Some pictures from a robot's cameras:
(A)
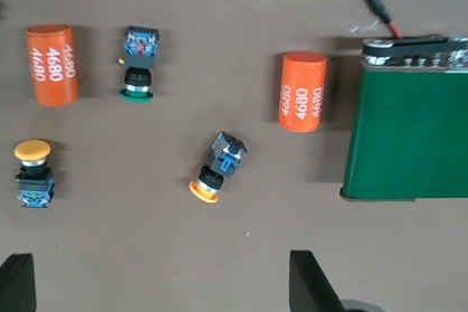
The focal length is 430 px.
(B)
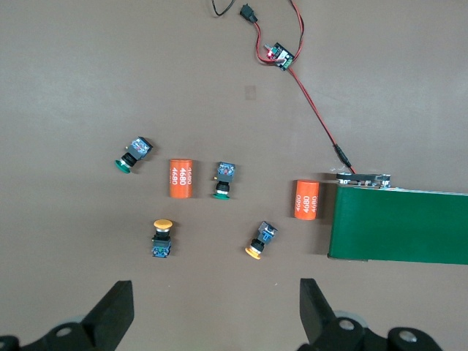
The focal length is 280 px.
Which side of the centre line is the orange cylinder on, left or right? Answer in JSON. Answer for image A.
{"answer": "left"}
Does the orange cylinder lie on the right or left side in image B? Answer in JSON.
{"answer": "right"}
